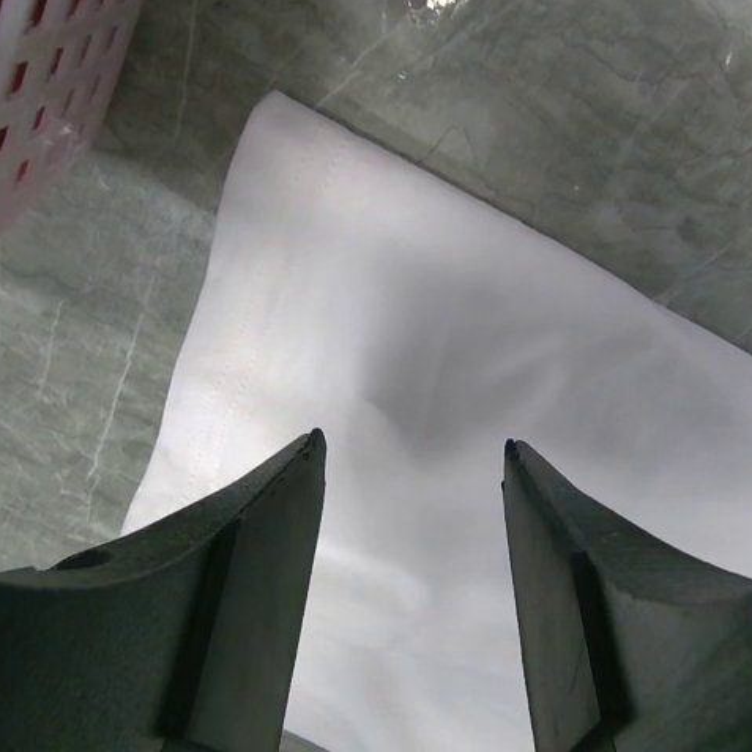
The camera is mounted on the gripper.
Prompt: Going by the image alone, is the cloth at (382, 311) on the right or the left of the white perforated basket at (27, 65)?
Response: Right

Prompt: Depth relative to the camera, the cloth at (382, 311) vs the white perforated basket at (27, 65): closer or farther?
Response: Farther

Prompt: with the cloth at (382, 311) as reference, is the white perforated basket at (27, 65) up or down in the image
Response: Up

